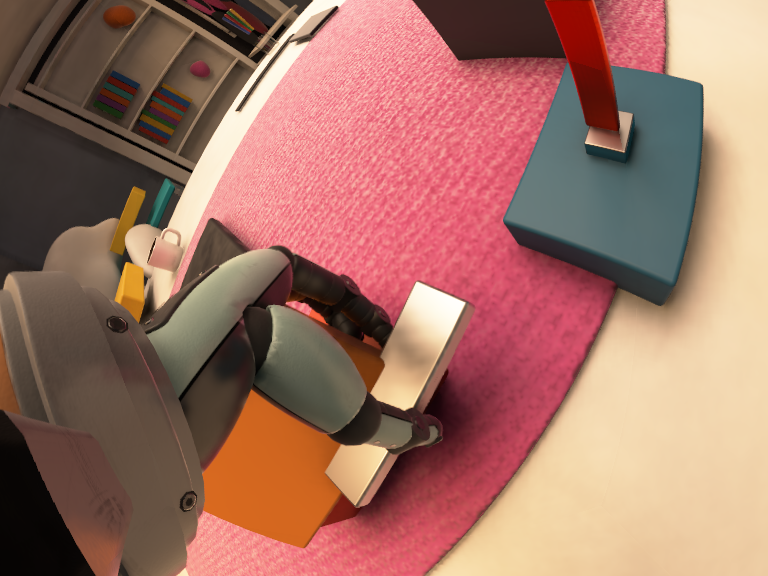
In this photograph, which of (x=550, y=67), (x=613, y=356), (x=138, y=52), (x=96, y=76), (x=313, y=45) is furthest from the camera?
(x=138, y=52)

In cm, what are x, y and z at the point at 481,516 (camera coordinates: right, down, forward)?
(6.0, 14.1, 15.7)

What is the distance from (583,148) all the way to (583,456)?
170 mm

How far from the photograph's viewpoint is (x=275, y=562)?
23.4 cm

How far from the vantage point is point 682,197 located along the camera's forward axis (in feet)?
0.339

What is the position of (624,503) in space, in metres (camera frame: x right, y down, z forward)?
(0.128, 0.115, 0.110)

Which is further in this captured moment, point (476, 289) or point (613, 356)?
point (476, 289)

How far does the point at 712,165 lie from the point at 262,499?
338mm

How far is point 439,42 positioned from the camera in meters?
0.308

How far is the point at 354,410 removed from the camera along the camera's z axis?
0.276 feet

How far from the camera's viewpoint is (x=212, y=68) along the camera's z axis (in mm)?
2095

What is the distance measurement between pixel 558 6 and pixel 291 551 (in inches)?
16.51

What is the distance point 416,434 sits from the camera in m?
0.104

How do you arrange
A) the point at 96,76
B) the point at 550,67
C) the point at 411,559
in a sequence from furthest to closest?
the point at 96,76, the point at 550,67, the point at 411,559

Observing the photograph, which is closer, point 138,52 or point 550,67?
point 550,67

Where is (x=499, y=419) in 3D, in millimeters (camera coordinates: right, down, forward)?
(66, 75, 166)

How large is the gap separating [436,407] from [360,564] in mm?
147

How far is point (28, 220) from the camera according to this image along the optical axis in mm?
1517

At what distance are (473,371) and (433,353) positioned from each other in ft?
0.233

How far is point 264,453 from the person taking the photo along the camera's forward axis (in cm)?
13.9

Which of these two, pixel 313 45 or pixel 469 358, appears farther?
pixel 313 45

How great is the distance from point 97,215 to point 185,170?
0.947 metres

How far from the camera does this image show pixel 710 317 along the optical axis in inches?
4.28
